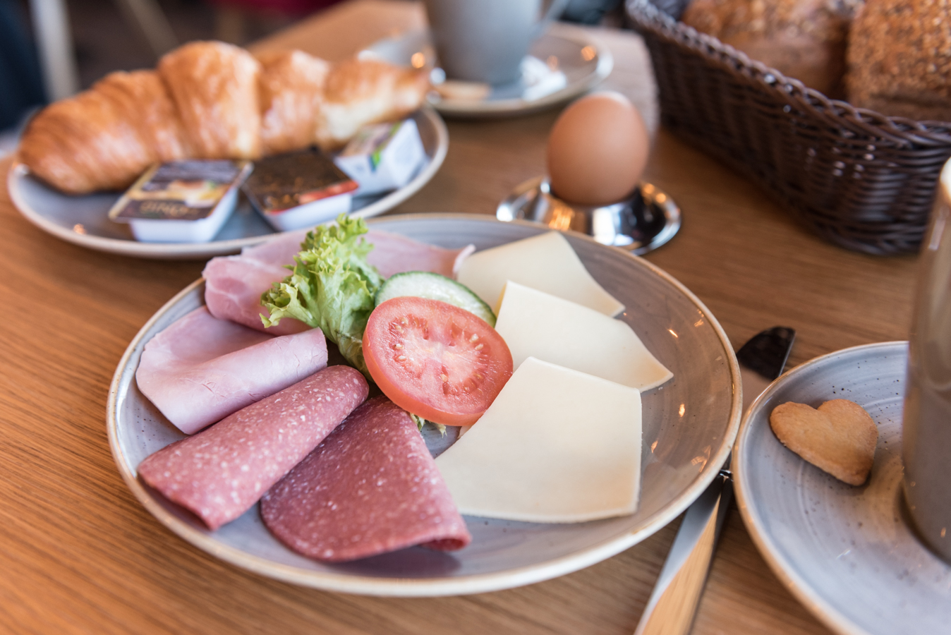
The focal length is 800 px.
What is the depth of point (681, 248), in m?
0.407
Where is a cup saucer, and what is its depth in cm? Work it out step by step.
Pixel: (526, 94)
Endpoints: (360, 54), (609, 71)
Apparent size = sqrt((609 - 360)**2 + (71 - 54)**2) = 250 px
Physical size ~ 18.4 cm
Distance = focal length * physical size / apparent size = 800 * 18.4 / 250 = 58.9 cm
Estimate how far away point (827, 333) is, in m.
0.348
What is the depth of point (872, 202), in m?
0.370
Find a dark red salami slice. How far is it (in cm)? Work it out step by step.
Pixel: (253, 446)
Endpoints: (167, 497), (365, 379)
Apparent size = sqrt((365 - 167)**2 + (497 - 379)**2) = 230 px
Physical size ~ 7.6 cm
Distance = focal length * physical size / apparent size = 800 * 7.6 / 230 = 26.4 cm
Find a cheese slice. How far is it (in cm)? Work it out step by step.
Pixel: (549, 451)
Endpoints: (443, 478), (639, 426)
Apparent size = sqrt((639 - 443)**2 + (478 - 426)**2) = 203 px
Physical size ~ 6.9 cm
Distance = focal length * physical size / apparent size = 800 * 6.9 / 203 = 27.2 cm
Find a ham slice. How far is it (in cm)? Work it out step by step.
Pixel: (279, 251)
Endpoints: (205, 289), (472, 245)
Apparent size = sqrt((472 - 205)**2 + (289 - 245)**2) = 271 px
Physical size ~ 11.7 cm
Distance = focal length * physical size / apparent size = 800 * 11.7 / 271 = 34.5 cm
